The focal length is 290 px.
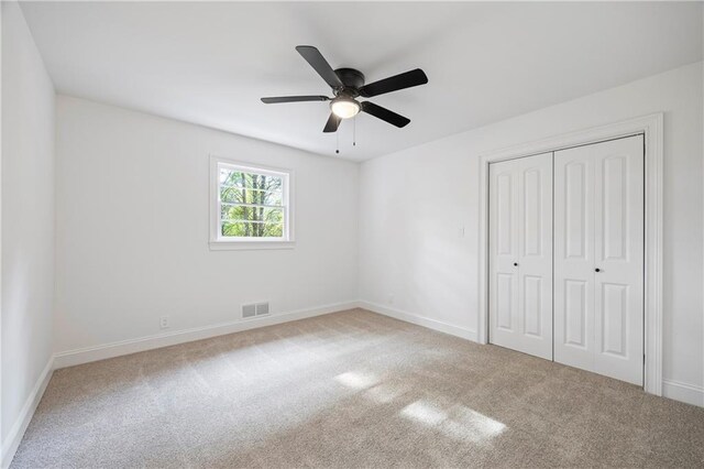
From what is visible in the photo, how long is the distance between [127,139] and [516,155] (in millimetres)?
4184

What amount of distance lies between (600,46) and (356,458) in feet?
10.1

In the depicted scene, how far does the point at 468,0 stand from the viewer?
1.66 meters

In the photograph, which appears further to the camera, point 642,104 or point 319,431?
point 642,104

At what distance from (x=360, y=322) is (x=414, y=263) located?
1161mm

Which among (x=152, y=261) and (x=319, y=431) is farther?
(x=152, y=261)

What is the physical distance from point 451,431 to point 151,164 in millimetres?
3754

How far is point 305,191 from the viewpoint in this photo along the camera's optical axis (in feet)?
14.9

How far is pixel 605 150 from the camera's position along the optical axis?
266 centimetres

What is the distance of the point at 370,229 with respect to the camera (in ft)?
16.5

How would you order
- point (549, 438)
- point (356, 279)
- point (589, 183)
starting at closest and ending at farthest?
point (549, 438)
point (589, 183)
point (356, 279)

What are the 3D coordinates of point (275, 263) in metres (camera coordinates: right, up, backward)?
(-1.10, -0.42, -4.22)

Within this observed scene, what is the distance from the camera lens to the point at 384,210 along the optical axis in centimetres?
477

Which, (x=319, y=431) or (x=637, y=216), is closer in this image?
(x=319, y=431)

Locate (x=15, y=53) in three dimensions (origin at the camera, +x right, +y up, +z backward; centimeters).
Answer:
(-198, 107, -173)

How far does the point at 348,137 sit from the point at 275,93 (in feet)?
4.30

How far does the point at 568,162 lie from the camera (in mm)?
2885

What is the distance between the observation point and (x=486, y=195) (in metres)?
3.48

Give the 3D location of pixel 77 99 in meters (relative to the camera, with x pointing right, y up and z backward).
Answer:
(-2.65, 1.30, -2.84)

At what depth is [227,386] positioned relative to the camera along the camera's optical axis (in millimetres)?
2451

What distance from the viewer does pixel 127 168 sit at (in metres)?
3.10

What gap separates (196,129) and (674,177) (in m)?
4.64

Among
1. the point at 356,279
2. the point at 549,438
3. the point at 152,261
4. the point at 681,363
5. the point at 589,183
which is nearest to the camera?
the point at 549,438
